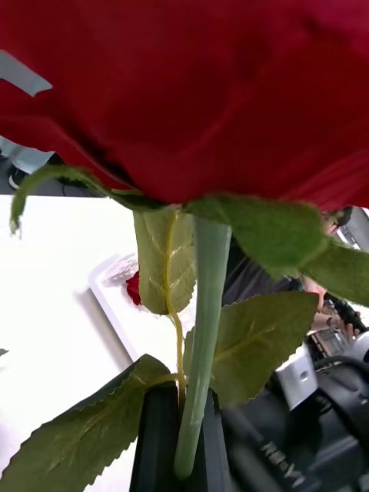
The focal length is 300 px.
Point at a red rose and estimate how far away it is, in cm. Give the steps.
Pixel: (132, 286)
Opposite edges: (132, 277), (134, 304)
Size in the image = √((134 − 132)² + (304 − 277)²) = 27 px
Actual size ≈ 6.4 cm
Depth = focal length × actual size / size in the image = 300 × 6.4 / 27 = 71.1 cm
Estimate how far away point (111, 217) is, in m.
0.855
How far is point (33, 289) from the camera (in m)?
0.524
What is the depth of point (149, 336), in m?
0.699
